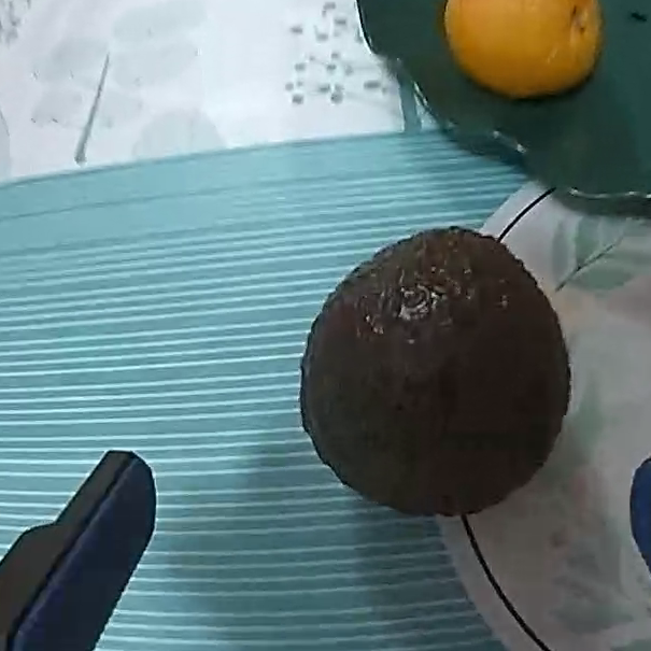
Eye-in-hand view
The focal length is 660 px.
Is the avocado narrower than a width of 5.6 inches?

yep

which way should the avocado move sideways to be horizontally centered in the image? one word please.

left

